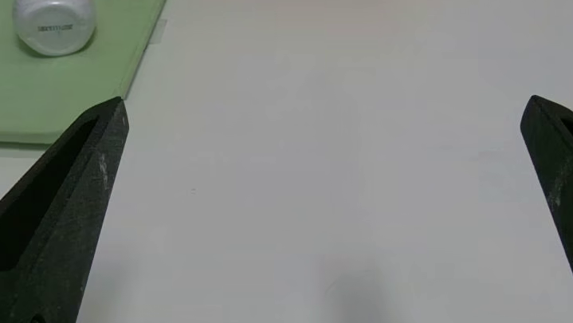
> How far from the spot at pixel [164, 188] is the spot at pixel [270, 155]?
Options: 11.3 centimeters | 5.6 centimeters
5.6 centimeters
> Which of these two is further from the camera: the spot at pixel [481, 39], the spot at pixel [335, 268]?
Options: the spot at pixel [481, 39] | the spot at pixel [335, 268]
the spot at pixel [481, 39]
> Camera-to-spot at pixel [270, 155] range?
Options: 13.7 centimeters | 7.0 centimeters | 26.7 centimeters | 52.2 centimeters
26.7 centimeters
> Which has the larger depth value, the spot at pixel [363, 73] or the spot at pixel [164, 188]?
Options: the spot at pixel [164, 188] | the spot at pixel [363, 73]
the spot at pixel [363, 73]
> How far does the spot at pixel [41, 90] lie from the point of view of this shot?
Options: 28.9 centimeters | 55.7 centimeters
28.9 centimeters
> How far off is the spot at pixel [363, 73] from the spot at pixel [321, 277]?
Options: 7.2 centimeters | 3.4 centimeters | 1.6 centimeters | 15.2 centimeters
15.2 centimeters
